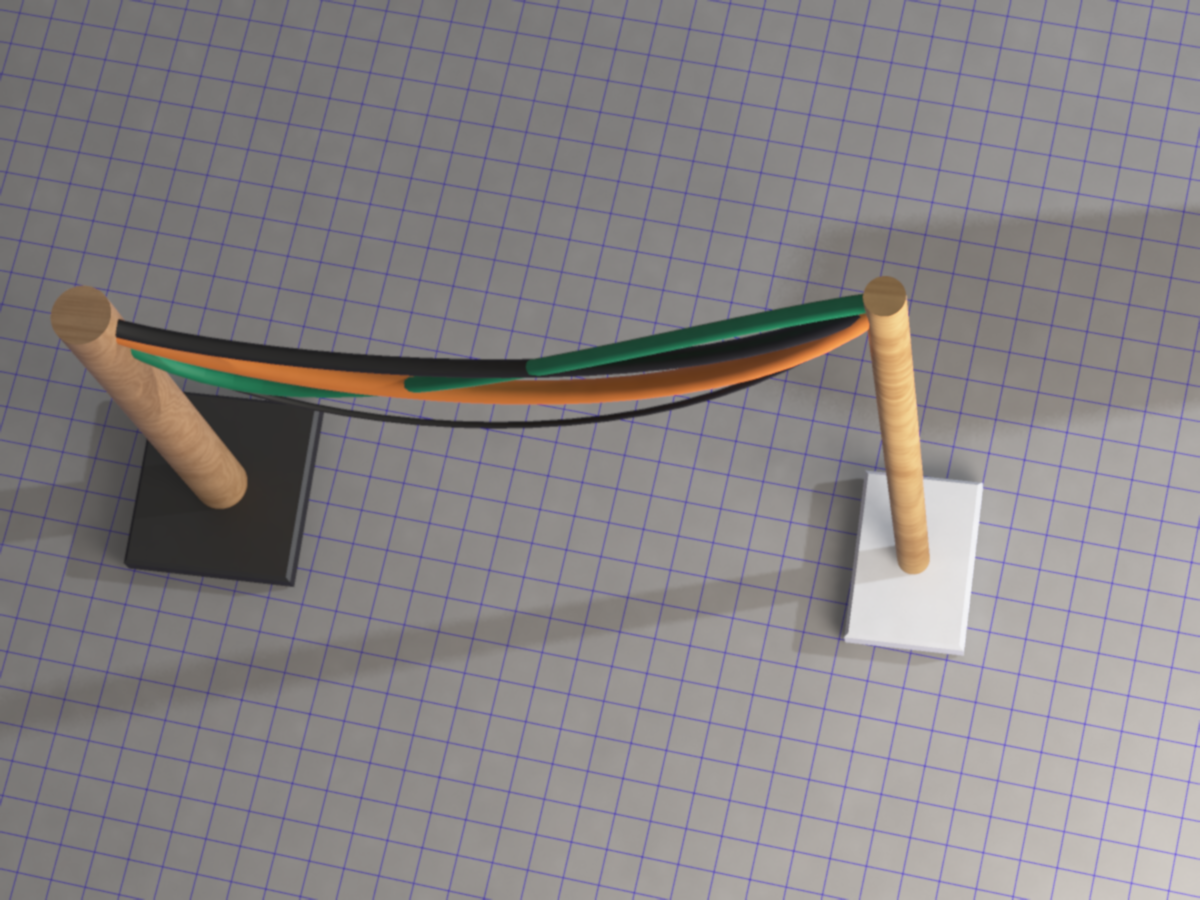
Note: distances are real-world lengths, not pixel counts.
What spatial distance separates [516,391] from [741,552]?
25.9 centimetres

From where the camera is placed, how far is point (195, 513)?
1732 mm

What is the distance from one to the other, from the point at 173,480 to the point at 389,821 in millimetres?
213

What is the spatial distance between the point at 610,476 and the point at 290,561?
0.560 ft

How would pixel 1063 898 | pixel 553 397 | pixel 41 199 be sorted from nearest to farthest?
pixel 553 397 → pixel 1063 898 → pixel 41 199

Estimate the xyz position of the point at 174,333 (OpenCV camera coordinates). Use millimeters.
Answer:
(-189, -52, 1487)

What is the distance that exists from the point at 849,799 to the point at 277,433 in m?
0.352

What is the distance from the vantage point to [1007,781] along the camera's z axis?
1659 mm

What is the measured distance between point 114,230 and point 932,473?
0.459 meters

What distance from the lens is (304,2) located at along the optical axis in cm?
182.3

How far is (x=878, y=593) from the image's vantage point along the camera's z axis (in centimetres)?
167.8

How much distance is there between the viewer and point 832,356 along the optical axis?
173.1 centimetres

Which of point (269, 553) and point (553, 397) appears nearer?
point (553, 397)

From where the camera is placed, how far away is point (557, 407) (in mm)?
1741

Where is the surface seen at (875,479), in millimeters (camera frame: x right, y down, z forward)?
(140, 15, 1694)

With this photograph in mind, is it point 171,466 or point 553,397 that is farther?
point 171,466

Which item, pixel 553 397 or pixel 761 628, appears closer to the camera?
pixel 553 397

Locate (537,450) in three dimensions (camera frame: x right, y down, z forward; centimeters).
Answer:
(-3.2, 0.0, 173.5)

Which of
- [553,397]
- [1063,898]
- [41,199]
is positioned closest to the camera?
[553,397]

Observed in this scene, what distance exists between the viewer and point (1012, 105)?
175.8cm

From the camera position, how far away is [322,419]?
1751 millimetres

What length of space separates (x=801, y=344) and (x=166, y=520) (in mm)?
490

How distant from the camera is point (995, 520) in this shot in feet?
5.566
